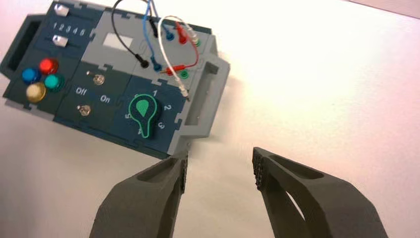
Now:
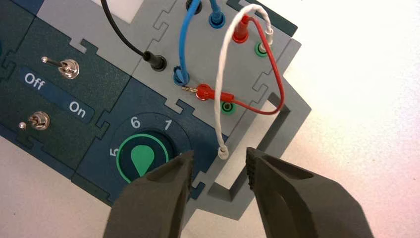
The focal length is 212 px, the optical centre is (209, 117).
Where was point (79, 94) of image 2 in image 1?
[105, 90]
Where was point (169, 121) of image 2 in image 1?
[155, 91]
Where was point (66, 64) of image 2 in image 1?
[97, 77]
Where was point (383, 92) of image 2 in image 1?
[292, 58]
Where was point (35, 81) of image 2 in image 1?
[81, 91]
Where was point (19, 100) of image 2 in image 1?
[74, 103]
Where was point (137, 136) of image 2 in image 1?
[138, 96]
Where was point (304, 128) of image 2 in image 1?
[250, 92]
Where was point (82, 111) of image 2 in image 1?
[108, 99]
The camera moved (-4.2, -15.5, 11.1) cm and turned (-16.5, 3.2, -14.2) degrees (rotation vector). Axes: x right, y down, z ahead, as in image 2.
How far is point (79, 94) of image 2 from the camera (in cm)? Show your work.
Same point in image 1: (105, 90)
Lens distortion: small
Without the rotation = (105, 90) rotated by (16.5, -3.2, 14.2) degrees = (97, -9)
Disparity in y = -9 − 94 = -103 px
Pixels from centre = -9 − 117 = -126 px
Depth = (focal length × move down − pixels from centre × move ahead) ÷ disparity = (212 × (-15.5) − (-126) × 11.1) ÷ (-103) = (-3286 − (-1398.6)) ÷ (-103) = -1887.4 ÷ (-103) = 18.3 cm
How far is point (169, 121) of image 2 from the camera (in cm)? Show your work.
Same point in image 1: (155, 91)
Lens distortion: small
Without the rotation = (155, 91) rotated by (16.5, -3.2, 14.2) degrees = (154, 8)
Disparity in y = 8 − 121 = -113 px
Pixels from centre = 8 − 117 = -109 px
Depth = (focal length × move down − pixels from centre × move ahead) ÷ disparity = (212 × (-15.5) − (-109) × 11.1) ÷ (-113) = (-3286 − (-1209.9)) ÷ (-113) = -2076.1 ÷ (-113) = 18.4 cm
